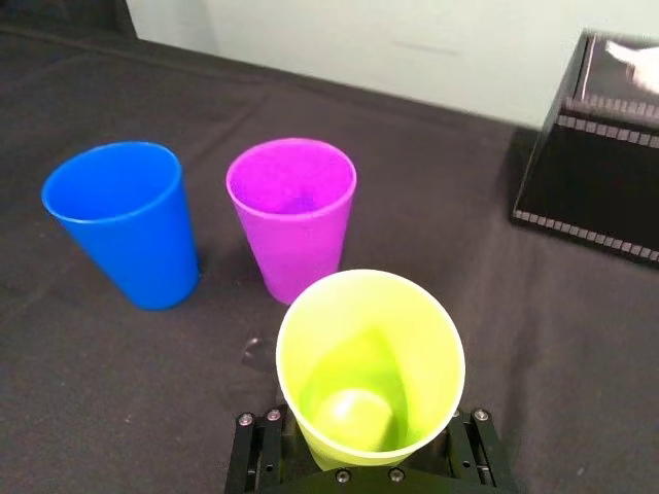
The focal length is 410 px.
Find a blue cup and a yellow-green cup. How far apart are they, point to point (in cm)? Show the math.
Blue cup: at (115, 196), depth ≈ 22.9 cm
Yellow-green cup: at (372, 355), depth ≈ 17.5 cm
Difference across the image ≈ 16.0 cm
Depth difference = 22.9 − 17.5 = 5.4 cm
Total distance = √(difference across the image² + depth difference²) = √(16.0² + 5.4²) = 16.9 cm
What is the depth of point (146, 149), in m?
0.22
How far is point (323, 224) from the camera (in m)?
0.19
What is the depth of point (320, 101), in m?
0.42
